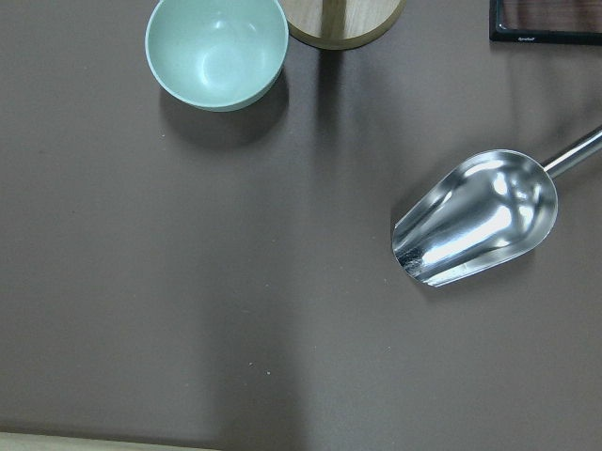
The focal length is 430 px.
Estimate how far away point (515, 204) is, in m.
0.39
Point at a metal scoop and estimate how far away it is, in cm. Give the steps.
Position in the image: (476, 218)
Endpoints: (482, 152), (523, 253)
Apparent size = sqrt((523 - 482)**2 + (253 - 152)**2) = 109 px
Real size ~ 9.8 cm
Distance from the camera = focal length * real size / apparent size = 430 * 9.8 / 109 = 38.7 cm
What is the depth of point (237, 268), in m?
0.43
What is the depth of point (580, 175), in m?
0.42
